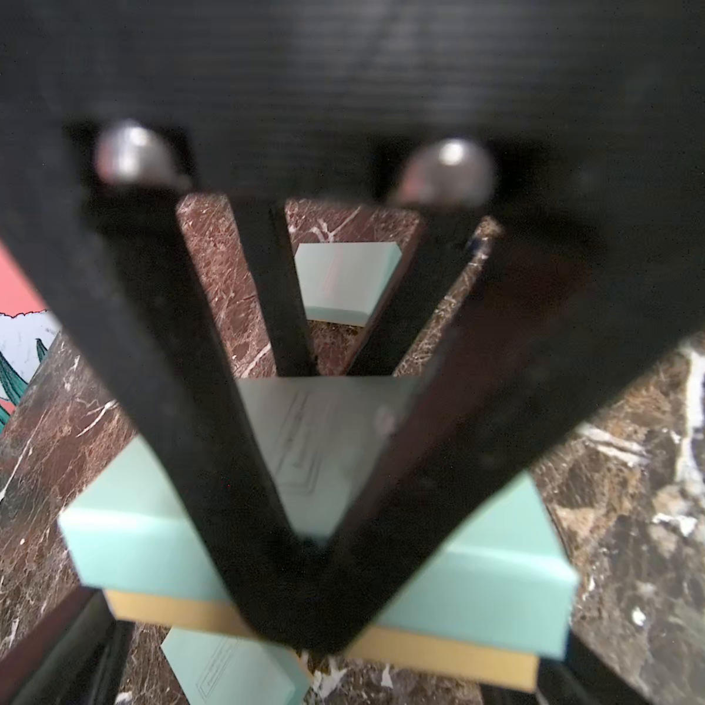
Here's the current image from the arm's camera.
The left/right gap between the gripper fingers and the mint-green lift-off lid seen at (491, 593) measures 0.026 meters right.
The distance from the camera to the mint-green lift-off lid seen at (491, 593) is 0.053 meters.
